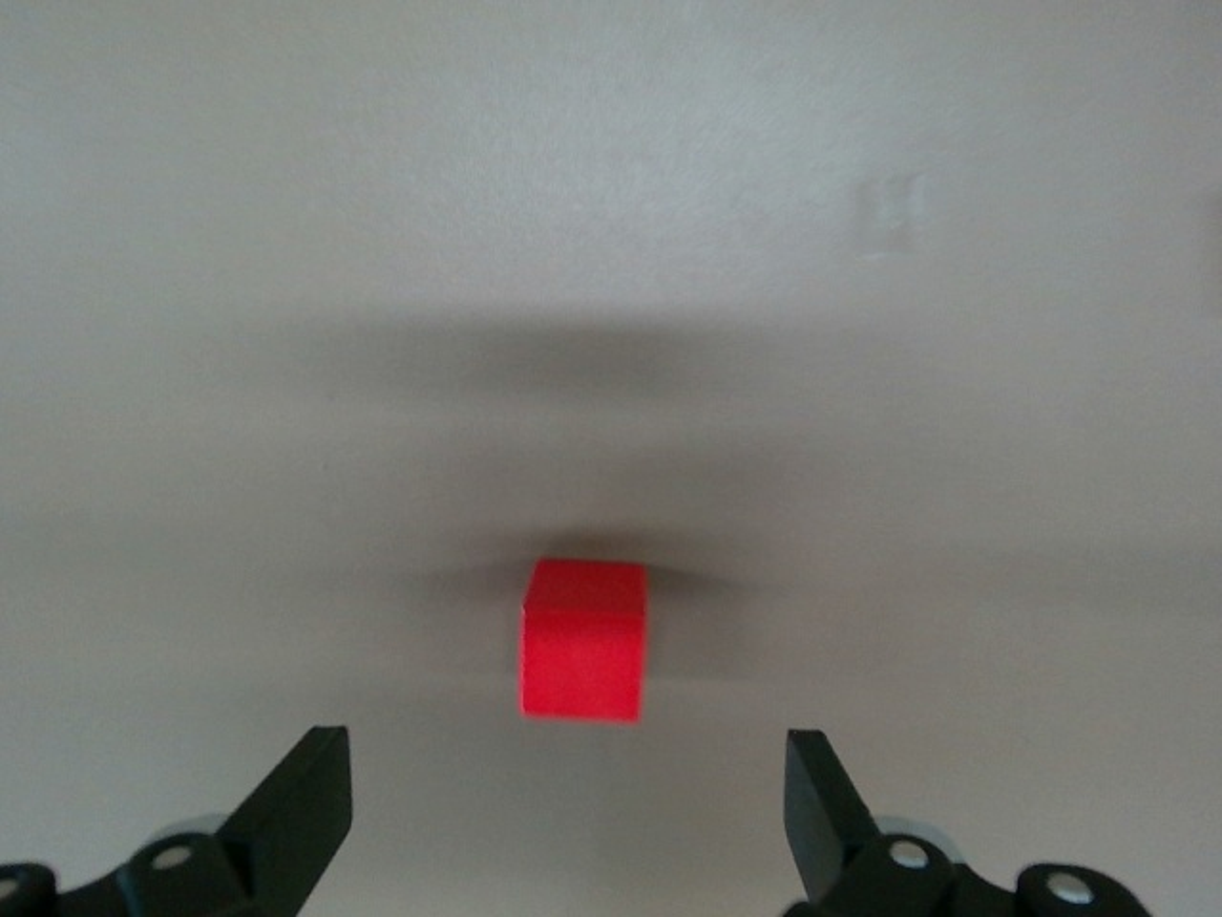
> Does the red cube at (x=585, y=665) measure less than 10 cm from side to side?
yes
